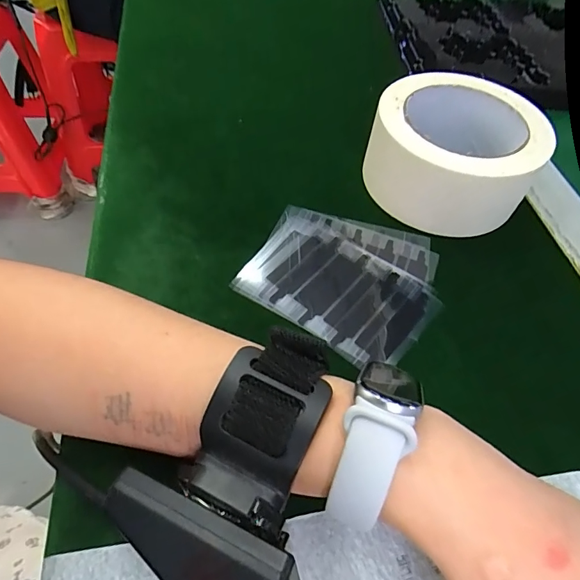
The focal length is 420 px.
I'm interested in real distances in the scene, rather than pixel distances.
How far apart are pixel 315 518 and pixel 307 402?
72 mm

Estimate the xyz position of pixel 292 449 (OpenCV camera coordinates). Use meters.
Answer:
(0.001, 0.051, 0.135)

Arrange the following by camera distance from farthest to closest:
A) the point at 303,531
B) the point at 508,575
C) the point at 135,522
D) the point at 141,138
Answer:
the point at 141,138 > the point at 303,531 > the point at 135,522 > the point at 508,575

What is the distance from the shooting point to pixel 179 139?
34.4 cm

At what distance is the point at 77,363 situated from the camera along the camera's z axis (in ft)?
0.506

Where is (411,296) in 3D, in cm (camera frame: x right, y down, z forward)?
(7.3, 0.4, 25.2)

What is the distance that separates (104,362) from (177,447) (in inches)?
1.66

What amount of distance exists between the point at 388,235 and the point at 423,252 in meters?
0.026

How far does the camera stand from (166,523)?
0.465 feet

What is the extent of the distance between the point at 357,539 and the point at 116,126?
335 mm

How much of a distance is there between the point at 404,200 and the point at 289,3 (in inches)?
23.69

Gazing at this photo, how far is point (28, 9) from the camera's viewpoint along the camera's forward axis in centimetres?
100.8

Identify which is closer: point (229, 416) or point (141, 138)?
point (229, 416)

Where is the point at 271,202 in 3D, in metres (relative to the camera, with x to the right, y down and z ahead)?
(-0.014, -0.066, 0.317)

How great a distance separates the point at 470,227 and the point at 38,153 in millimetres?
1137

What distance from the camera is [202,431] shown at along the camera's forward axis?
147mm

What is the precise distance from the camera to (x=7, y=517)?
0.349 m

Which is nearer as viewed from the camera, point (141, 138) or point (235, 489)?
point (235, 489)

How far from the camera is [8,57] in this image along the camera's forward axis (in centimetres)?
109.9

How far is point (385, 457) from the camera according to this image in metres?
0.123

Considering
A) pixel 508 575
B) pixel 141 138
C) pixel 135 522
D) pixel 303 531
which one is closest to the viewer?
pixel 508 575

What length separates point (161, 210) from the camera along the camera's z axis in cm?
28.8
